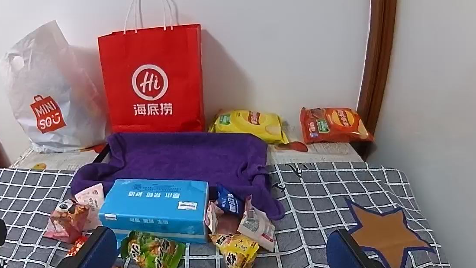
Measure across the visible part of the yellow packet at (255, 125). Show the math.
True size ≈ 16.9 cm
Endpoints: (215, 117), (283, 131)
Size in the image = sqrt((283 - 215)^2 + (131 - 117)^2) = 69 px
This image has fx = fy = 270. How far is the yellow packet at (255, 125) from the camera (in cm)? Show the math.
Depth = focal length * true size / size in the image = 270 * 16.9 / 69 = 66.1 cm
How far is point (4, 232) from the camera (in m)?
0.113
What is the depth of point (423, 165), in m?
0.479
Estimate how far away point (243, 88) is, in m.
0.693
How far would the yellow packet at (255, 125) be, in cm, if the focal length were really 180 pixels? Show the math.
Depth = focal length * true size / size in the image = 180 * 16.9 / 69 = 44.1 cm
